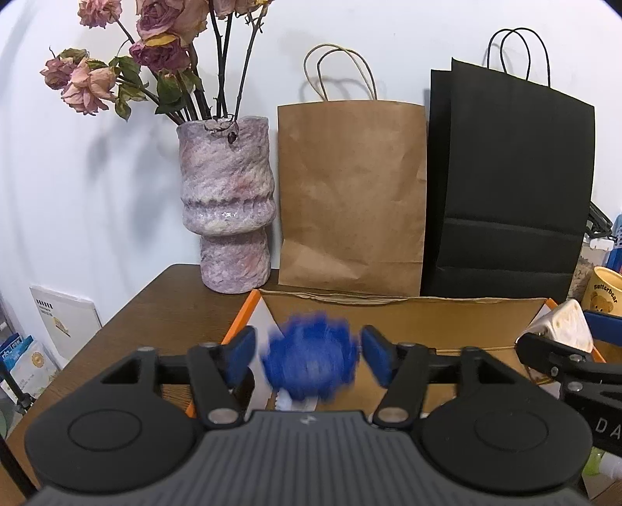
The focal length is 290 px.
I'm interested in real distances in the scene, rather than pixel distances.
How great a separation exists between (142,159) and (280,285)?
1.179ft

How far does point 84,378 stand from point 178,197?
0.353 m

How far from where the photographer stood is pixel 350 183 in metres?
0.372

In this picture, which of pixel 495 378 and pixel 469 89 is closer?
pixel 495 378

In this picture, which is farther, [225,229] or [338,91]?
[338,91]

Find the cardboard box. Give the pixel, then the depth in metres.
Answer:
[408, 311], 0.274 metres

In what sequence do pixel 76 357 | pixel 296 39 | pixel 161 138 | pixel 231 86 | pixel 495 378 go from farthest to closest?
pixel 161 138 > pixel 231 86 > pixel 296 39 > pixel 76 357 > pixel 495 378

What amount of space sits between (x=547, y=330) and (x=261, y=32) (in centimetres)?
50.2

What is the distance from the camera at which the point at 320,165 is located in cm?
37.9

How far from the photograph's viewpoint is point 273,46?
35.8cm

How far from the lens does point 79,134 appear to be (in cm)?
45.3

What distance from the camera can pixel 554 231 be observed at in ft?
0.979

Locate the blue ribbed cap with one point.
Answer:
[311, 364]

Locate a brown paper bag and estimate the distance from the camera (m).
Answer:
(352,195), 0.375 m

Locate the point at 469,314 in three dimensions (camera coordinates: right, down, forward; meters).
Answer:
(0.168, 0.057, 0.267)

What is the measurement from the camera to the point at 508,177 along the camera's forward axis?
29.1 cm

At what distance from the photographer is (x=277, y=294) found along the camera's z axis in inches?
11.11

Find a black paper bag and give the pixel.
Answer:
(509,187)

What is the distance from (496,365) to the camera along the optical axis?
0.078 m

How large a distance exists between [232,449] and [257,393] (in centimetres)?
19.0

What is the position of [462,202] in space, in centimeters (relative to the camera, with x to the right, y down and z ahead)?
(18.6, -7.0, 31.4)
